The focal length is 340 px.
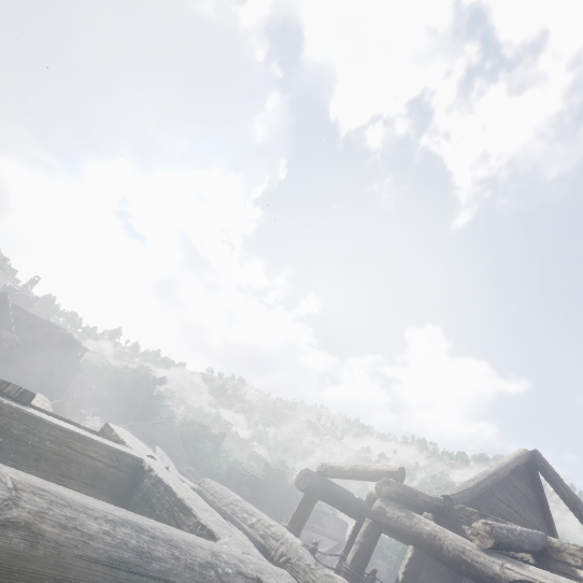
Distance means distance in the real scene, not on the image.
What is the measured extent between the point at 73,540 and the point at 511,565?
6965mm

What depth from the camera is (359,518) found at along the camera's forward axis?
10.3m

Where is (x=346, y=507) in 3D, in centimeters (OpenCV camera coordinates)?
(157, 620, 1000)

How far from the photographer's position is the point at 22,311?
41.2 m

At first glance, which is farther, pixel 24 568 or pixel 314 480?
pixel 314 480

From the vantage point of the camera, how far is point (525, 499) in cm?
1213

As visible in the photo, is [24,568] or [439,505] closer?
[24,568]

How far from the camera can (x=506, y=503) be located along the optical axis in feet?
37.2

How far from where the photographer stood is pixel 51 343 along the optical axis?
39763 mm

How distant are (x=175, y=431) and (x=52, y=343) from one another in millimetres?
17877

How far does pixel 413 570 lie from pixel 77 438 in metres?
8.78

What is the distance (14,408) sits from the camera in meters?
3.22

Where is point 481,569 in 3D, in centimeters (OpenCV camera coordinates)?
(311, 458, 581)

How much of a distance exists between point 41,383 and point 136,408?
12.8 meters

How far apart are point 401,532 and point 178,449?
37.7 meters

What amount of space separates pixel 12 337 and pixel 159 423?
18.0m

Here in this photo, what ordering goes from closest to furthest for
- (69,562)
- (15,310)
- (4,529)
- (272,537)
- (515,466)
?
(4,529) → (69,562) → (272,537) → (515,466) → (15,310)

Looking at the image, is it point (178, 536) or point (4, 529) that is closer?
point (4, 529)

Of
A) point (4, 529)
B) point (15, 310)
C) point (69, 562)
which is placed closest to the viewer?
point (4, 529)

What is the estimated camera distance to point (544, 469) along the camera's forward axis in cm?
1207

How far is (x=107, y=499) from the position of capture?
11.9ft

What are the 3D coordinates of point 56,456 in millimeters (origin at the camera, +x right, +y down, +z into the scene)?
(-2363, 1658, 3408)

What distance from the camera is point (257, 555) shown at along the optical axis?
2.47 m
